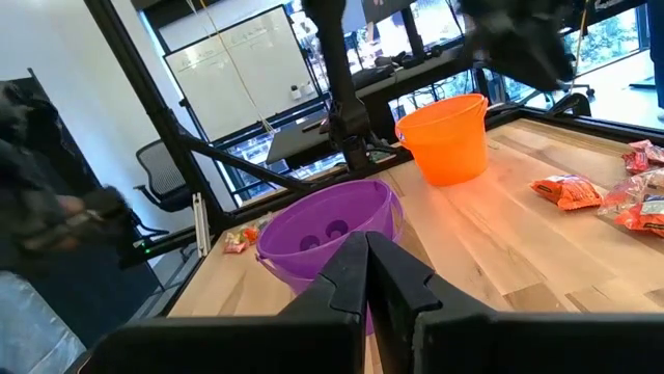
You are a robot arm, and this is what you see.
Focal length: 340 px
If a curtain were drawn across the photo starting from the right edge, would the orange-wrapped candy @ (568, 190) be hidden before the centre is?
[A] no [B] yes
B
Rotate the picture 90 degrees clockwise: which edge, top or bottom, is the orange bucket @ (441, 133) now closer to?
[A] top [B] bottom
B
